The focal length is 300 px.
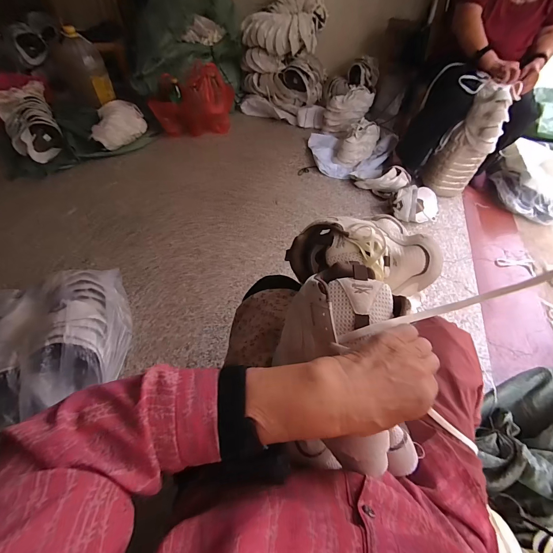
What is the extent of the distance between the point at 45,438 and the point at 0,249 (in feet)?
3.75

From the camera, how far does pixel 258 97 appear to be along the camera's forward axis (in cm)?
171.2

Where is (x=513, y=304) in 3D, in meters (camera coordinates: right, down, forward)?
(0.831, 0.100, 1.056)

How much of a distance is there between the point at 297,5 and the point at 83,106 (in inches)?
48.24

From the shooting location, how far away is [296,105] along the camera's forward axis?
1775mm

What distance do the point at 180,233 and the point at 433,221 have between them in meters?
1.05

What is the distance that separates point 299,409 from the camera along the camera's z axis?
0.740 feet

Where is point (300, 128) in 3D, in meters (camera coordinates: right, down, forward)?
(0.136, -0.837, 1.702)

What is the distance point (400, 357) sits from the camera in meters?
0.26

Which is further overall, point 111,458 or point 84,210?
point 84,210

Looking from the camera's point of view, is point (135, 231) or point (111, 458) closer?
point (111, 458)

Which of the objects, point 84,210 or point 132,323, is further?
point 84,210

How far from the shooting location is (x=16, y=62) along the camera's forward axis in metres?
1.78

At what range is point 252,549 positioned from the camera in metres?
0.20

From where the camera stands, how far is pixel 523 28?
1.14 meters

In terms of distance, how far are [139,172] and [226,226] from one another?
536 mm

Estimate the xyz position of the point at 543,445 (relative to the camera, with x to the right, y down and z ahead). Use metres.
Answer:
(0.586, 0.371, 0.658)

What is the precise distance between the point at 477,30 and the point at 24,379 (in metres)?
1.82

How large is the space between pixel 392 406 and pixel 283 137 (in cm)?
163.4

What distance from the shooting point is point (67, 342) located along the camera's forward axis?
687 mm

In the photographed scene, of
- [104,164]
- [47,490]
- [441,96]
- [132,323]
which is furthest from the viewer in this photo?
[104,164]

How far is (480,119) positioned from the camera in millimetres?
1125

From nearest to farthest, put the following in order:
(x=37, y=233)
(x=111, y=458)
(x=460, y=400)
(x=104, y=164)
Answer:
(x=111, y=458) < (x=460, y=400) < (x=37, y=233) < (x=104, y=164)
